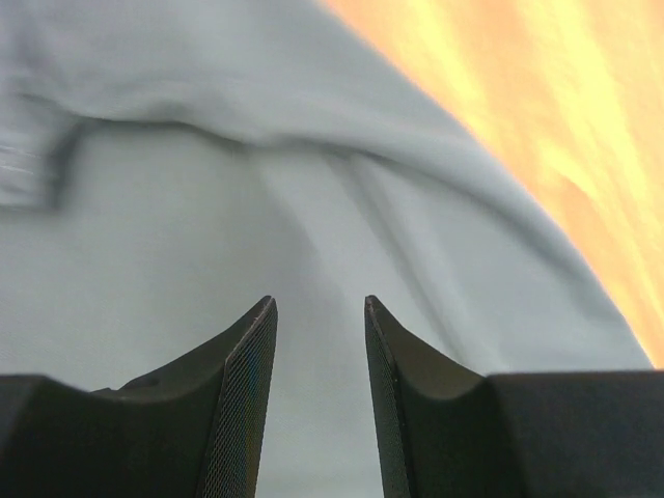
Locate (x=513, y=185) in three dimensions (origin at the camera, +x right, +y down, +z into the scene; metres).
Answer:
(0.096, -0.035, 0.218)

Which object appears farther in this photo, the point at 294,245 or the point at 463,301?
the point at 463,301

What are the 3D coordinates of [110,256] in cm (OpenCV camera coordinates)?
(-10.0, 0.2, 17.9)

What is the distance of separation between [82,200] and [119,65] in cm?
5.9

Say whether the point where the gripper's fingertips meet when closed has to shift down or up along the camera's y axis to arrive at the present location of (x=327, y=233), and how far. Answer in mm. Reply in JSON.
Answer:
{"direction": "up", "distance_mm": 28}

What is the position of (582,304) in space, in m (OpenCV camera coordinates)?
(0.144, 0.031, 0.234)

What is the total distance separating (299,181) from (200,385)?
0.13 meters

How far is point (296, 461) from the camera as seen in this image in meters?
0.21

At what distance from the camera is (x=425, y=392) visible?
63 mm

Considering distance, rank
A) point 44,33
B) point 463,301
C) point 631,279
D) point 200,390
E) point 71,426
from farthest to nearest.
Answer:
point 631,279 > point 463,301 > point 44,33 > point 200,390 > point 71,426

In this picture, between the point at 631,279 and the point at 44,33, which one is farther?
the point at 631,279

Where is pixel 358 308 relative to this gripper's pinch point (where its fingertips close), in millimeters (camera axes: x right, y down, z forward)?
(18, 10, 59)

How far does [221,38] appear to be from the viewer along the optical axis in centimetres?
17.5

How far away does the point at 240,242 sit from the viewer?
19.1 cm

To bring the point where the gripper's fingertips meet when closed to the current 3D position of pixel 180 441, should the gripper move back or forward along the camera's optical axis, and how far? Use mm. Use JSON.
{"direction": "back", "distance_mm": 90}

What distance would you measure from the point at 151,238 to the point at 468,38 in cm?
18.1

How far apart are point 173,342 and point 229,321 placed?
0.03 metres

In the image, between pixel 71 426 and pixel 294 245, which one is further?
pixel 294 245

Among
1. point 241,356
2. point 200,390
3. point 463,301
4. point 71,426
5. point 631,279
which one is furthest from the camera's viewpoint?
point 631,279

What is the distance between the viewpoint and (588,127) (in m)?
0.23

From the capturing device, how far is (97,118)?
17.1cm

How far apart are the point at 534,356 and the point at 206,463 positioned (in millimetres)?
213

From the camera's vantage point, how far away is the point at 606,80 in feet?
0.73

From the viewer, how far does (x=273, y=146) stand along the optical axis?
0.618 feet

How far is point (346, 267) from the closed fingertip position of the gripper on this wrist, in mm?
58

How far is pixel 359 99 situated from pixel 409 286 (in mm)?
97

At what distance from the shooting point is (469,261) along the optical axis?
0.22m
